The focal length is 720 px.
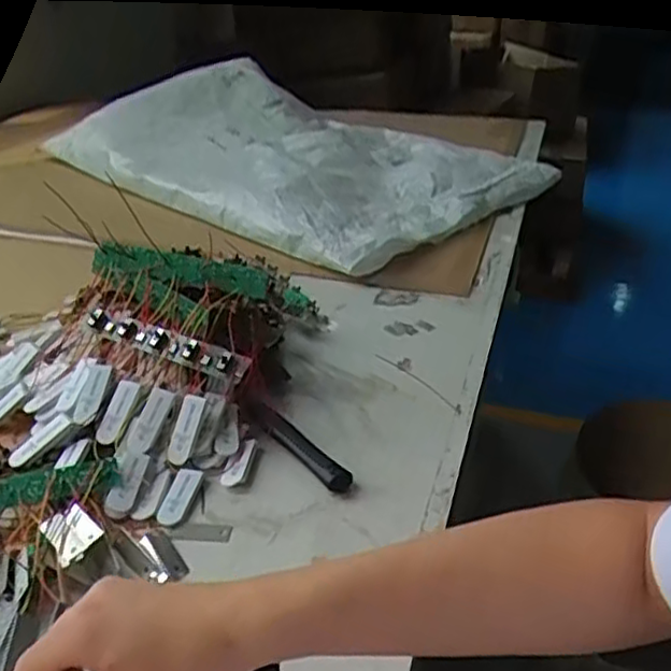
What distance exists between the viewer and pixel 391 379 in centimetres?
71.9

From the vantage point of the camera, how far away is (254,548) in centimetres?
52.6

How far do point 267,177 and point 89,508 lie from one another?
0.69 meters

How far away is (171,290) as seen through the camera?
0.66 m

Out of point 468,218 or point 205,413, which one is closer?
point 205,413

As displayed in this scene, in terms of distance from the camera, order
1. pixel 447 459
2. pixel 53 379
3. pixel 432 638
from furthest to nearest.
1. pixel 53 379
2. pixel 447 459
3. pixel 432 638

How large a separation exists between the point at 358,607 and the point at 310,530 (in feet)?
0.59

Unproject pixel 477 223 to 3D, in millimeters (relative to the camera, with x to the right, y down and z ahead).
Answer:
(224, -176, 1126)

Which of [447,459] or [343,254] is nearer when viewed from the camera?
[447,459]

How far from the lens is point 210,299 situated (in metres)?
0.67

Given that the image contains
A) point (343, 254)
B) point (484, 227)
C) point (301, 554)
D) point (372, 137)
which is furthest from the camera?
point (372, 137)

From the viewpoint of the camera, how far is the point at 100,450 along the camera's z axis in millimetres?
600

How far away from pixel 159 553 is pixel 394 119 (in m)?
1.38

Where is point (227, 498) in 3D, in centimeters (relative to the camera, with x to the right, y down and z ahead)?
(-8.5, 12.9, 56.8)

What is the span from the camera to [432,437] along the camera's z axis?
629mm

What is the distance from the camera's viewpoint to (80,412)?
0.61m

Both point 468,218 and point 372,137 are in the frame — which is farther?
point 372,137

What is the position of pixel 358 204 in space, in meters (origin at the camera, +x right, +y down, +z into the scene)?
(0.036, -0.204, 1.121)

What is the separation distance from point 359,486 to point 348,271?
0.39 meters

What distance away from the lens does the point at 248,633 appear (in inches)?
13.66

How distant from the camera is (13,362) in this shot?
0.71 meters

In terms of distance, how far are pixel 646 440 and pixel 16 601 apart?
1.05 m

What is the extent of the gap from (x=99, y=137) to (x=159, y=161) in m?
0.15
